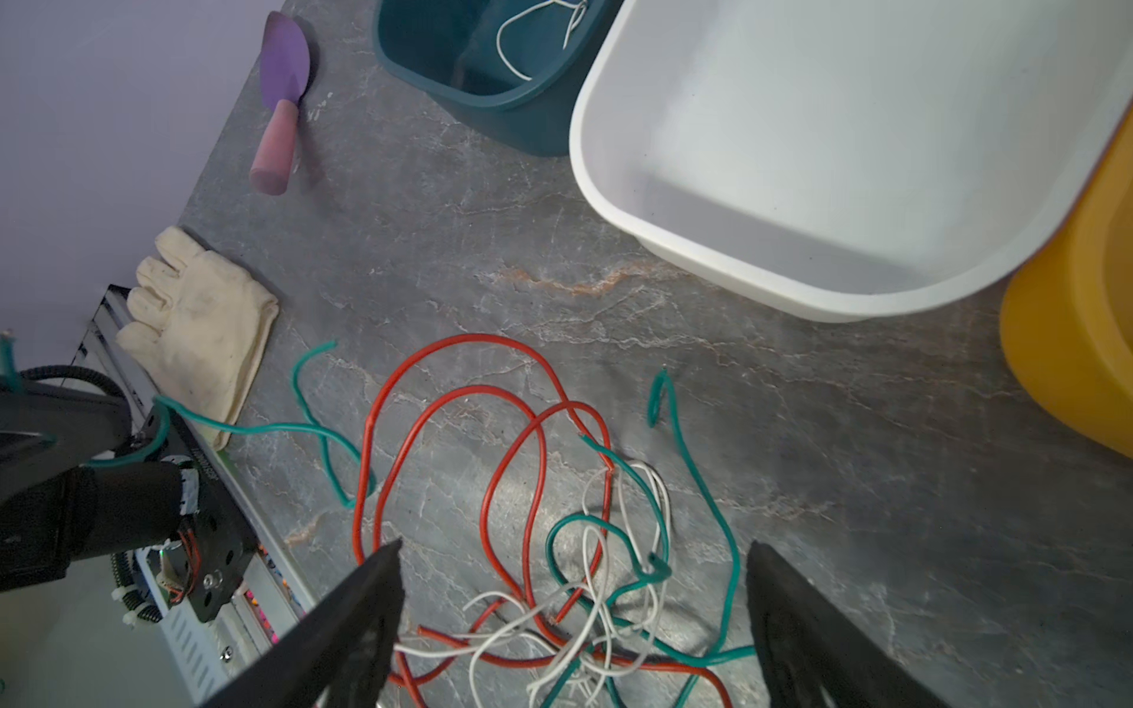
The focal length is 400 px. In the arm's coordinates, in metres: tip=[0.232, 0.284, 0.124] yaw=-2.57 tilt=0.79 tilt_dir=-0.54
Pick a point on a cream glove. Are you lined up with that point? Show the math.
Cream glove: pixel (202, 319)
Going straight down, the gripper lands at: (660, 499)
Gap right in the picture ≈ -0.416 m
Gap up in the picture ≈ 0.128 m
Picture right, in the arm's axes = (cos(yaw), sin(yaw)) = (cos(-2.57), sin(-2.57)) = (-0.841, -0.541)
Picture up, in the arm's axes = (-sin(yaw), cos(yaw)) = (0.541, -0.841)
Move = gap right * picture right + gap up * picture up = -0.416 * (-0.841, -0.541) + 0.128 * (0.541, -0.841) = (0.419, 0.117) m
Goal = tip + move = (0.232, 0.284) + (0.419, 0.117) = (0.651, 0.401) m
Length of the move = sqrt(0.419^2 + 0.117^2) = 0.435 m
Lined up (within 0.02 m)? 0.435 >= 0.02, so no
